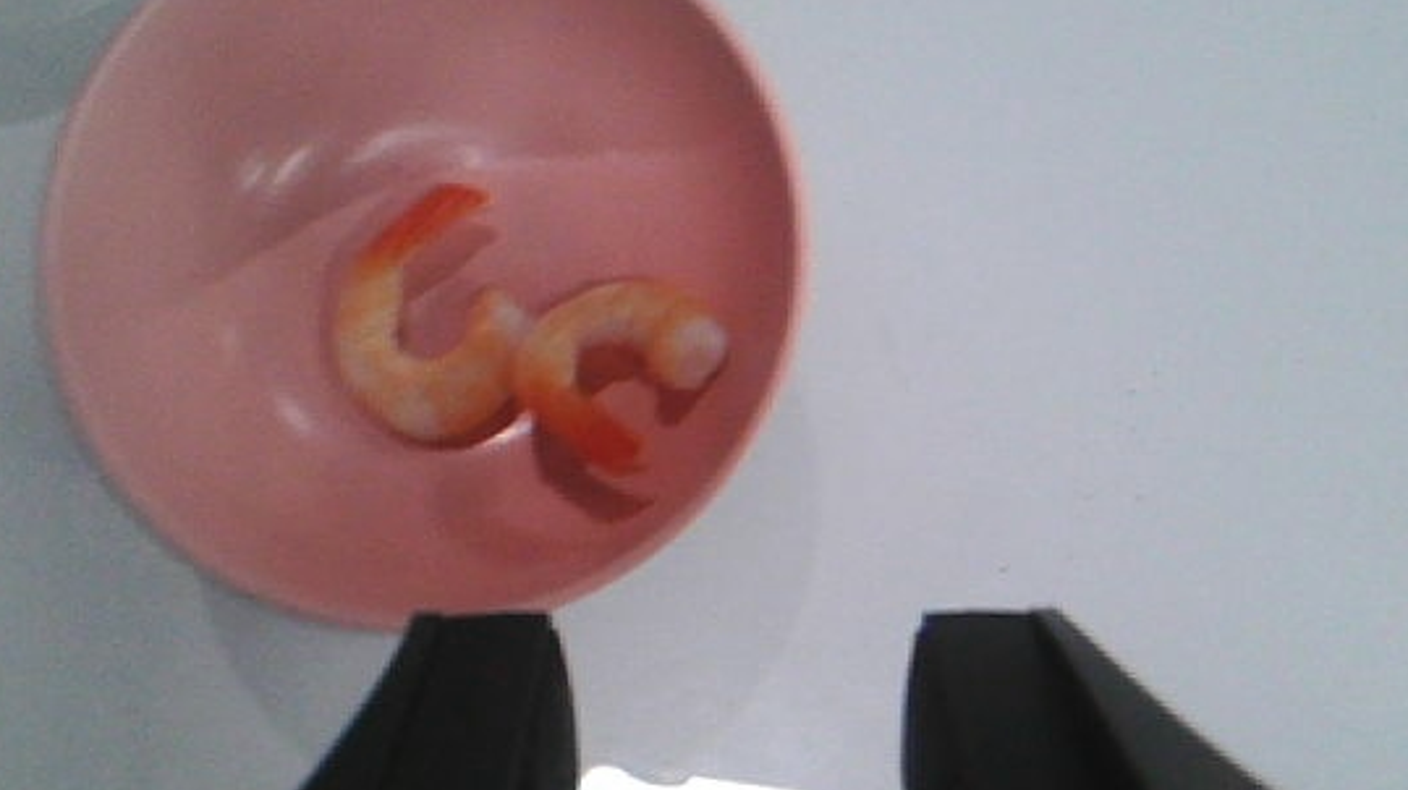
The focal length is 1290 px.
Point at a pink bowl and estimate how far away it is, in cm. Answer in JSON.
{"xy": [378, 40], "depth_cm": 26.7}
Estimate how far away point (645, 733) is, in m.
0.29
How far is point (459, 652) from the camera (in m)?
0.10
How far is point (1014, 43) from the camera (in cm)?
32.7
